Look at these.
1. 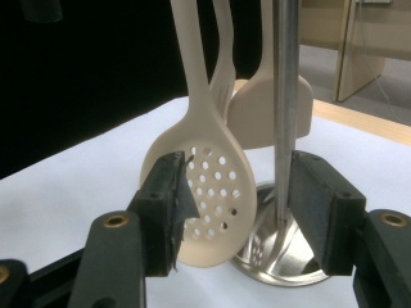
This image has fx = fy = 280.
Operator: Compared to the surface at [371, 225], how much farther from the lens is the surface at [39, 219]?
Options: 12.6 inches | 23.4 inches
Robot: 12.6 inches
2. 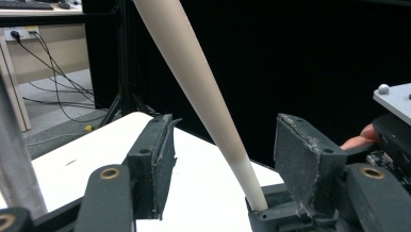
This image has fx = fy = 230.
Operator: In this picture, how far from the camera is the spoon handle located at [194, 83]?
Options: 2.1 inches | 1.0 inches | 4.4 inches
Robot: 4.4 inches
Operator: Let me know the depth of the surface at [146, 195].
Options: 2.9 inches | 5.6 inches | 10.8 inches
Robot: 2.9 inches
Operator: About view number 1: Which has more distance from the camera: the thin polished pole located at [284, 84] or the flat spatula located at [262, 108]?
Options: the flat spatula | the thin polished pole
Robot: the flat spatula
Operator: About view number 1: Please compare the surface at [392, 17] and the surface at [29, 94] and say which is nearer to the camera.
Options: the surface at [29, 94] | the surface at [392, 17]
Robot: the surface at [29, 94]
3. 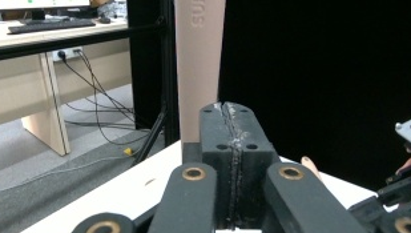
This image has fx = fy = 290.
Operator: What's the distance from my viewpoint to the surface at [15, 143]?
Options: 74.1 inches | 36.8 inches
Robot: 74.1 inches
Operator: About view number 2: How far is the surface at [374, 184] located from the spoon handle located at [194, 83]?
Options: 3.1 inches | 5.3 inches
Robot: 3.1 inches
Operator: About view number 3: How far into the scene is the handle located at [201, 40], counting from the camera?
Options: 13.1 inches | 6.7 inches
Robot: 6.7 inches
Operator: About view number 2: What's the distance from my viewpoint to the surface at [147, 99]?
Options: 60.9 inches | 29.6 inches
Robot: 60.9 inches
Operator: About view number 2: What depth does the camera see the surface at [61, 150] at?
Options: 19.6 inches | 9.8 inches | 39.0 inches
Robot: 19.6 inches
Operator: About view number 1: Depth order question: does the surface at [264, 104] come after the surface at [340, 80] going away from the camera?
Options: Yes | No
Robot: No
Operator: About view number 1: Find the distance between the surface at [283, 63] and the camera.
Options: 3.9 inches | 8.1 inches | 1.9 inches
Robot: 8.1 inches
